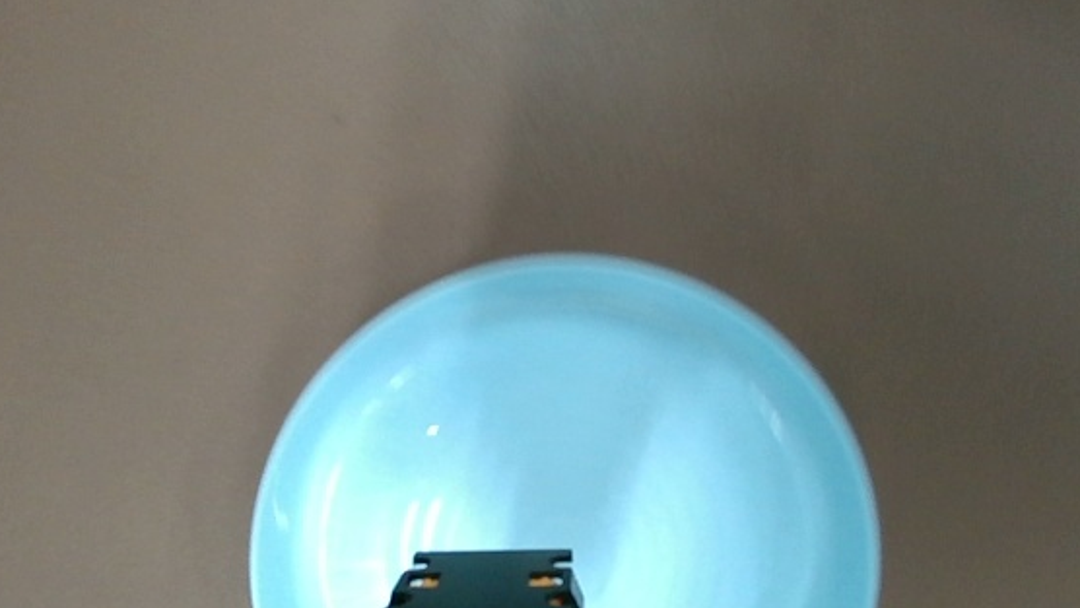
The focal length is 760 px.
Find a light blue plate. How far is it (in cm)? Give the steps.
Pixel: (595, 406)
Edge pixels: (273, 453), (875, 525)
Apparent span = sqrt((875 - 273)^2 + (525 - 453)^2) = 606 px
Physical span: about 17.9 cm
Distance = focal length * physical span / apparent span = 760 * 17.9 / 606 = 22.4 cm
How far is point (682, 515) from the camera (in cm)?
23.4
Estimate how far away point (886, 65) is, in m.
0.229
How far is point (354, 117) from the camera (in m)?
0.227
